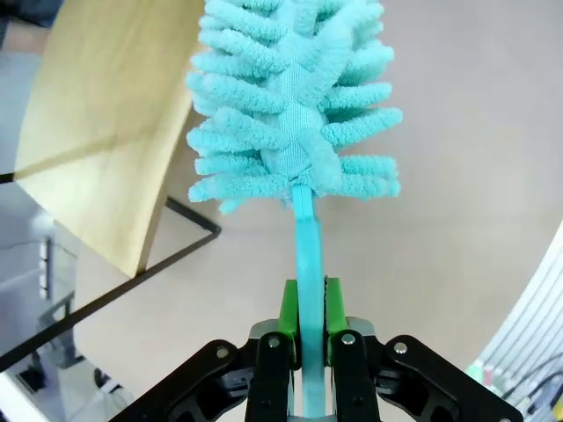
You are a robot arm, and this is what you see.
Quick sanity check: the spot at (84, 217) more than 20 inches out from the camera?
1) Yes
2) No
2)

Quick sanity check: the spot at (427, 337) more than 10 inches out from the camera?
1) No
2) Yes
2)

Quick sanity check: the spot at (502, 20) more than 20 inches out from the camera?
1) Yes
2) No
2)

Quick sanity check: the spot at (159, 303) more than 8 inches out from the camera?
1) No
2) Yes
2)

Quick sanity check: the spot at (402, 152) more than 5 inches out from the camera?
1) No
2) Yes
2)

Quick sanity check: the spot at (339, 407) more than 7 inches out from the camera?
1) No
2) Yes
1)

